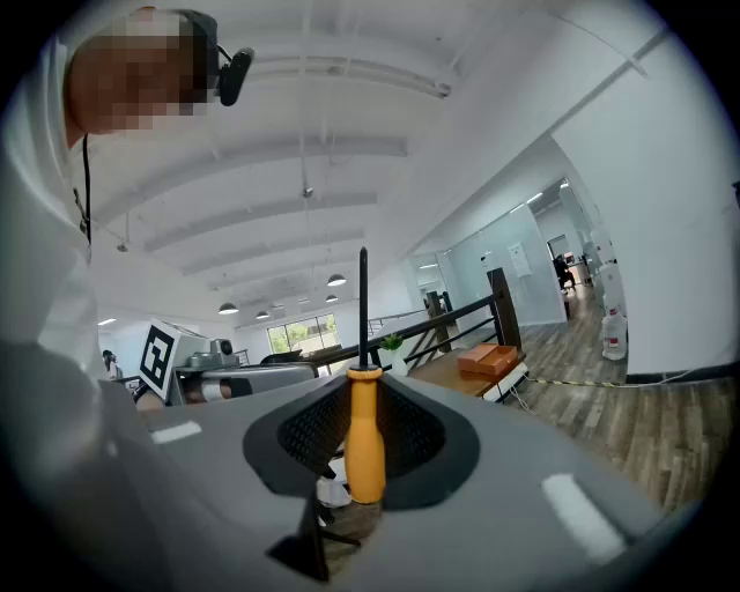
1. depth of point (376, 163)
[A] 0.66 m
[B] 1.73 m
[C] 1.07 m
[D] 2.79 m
D
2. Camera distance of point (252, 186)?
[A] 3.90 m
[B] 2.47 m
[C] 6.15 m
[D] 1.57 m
B
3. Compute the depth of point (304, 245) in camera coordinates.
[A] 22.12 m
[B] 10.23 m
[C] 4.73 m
C
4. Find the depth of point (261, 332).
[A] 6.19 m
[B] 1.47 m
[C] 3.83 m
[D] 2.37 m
A
